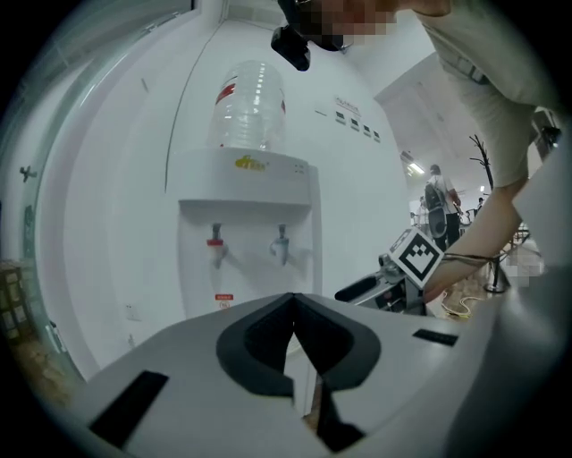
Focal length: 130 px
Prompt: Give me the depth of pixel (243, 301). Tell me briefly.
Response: The estimated depth of pixel (243, 301) from the camera is 236 millimetres.

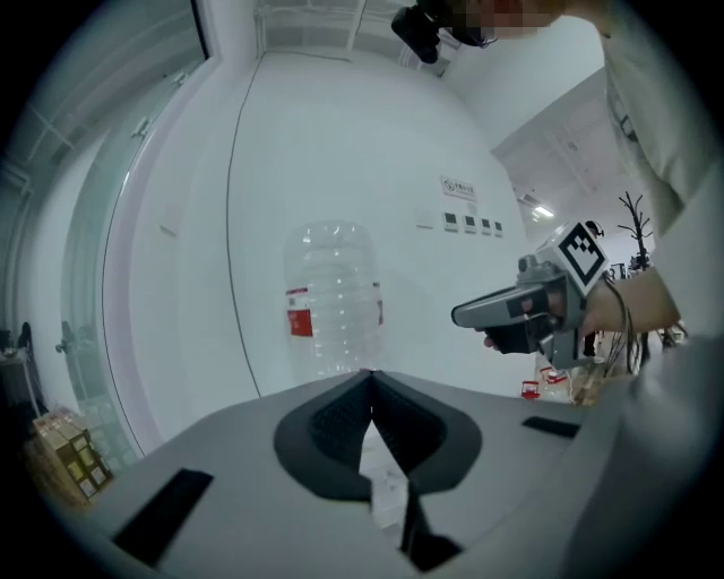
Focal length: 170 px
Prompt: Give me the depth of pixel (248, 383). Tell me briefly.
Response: The estimated depth of pixel (248, 383) from the camera is 481 millimetres.

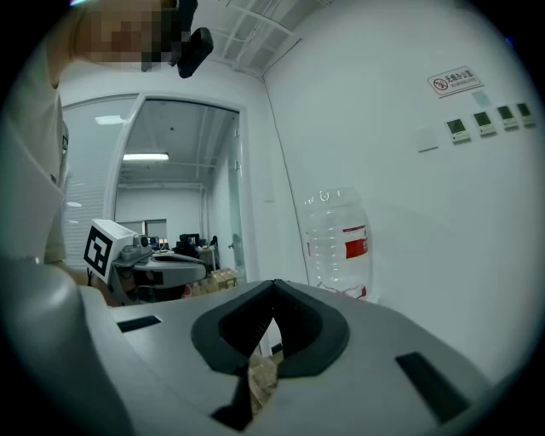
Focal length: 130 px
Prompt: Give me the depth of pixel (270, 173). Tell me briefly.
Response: The estimated depth of pixel (270, 173) from the camera is 1092 millimetres.

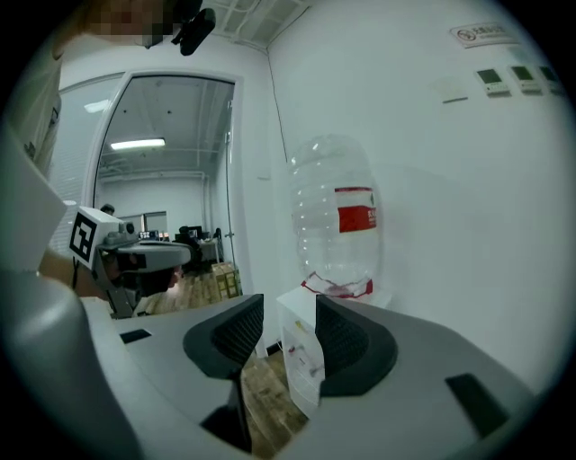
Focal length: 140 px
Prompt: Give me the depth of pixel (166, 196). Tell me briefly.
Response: The estimated depth of pixel (166, 196) from the camera is 3192 millimetres.

